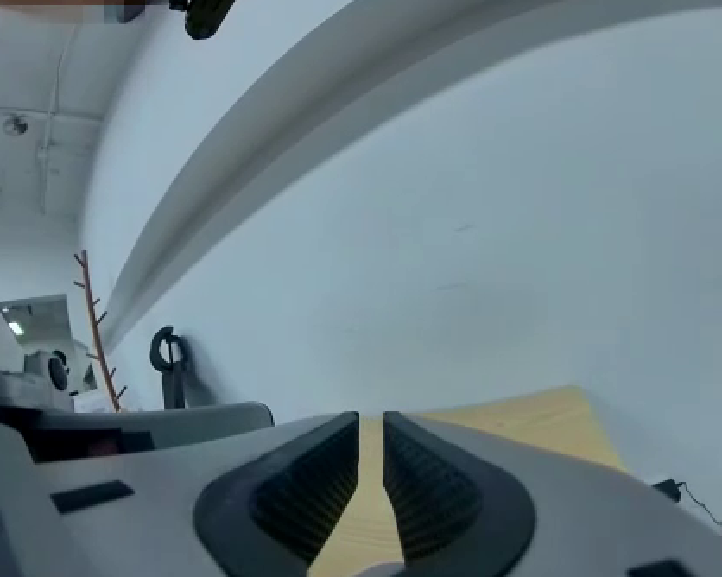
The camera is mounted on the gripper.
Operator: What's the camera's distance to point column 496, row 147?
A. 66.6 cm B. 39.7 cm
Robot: B.
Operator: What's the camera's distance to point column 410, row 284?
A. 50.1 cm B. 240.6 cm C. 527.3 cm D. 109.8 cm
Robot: A.
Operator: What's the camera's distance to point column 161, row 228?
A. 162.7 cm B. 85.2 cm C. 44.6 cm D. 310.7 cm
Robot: B.
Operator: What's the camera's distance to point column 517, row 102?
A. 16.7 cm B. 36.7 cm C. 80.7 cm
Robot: B.
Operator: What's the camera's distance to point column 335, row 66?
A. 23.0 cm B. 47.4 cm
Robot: B.
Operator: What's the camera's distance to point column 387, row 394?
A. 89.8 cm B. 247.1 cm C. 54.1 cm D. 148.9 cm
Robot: C.
